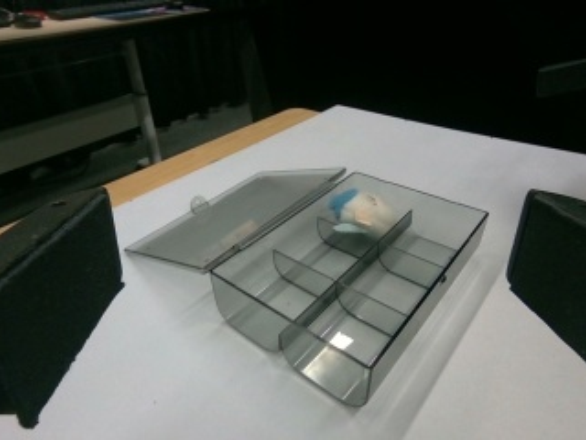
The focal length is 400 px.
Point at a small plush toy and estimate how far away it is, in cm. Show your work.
Pixel: (365, 215)
Endpoints: (331, 208), (396, 218)
Size in pixels = √((396 - 331)² + (218 - 208)²) = 66 px
Physical size ≈ 5.5 cm
Distance = focal length · physical size / size in pixels = 400 · 5.5 / 66 = 33.3 cm
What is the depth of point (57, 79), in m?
1.835
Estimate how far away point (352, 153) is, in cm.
52.8
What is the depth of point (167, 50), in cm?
221.4
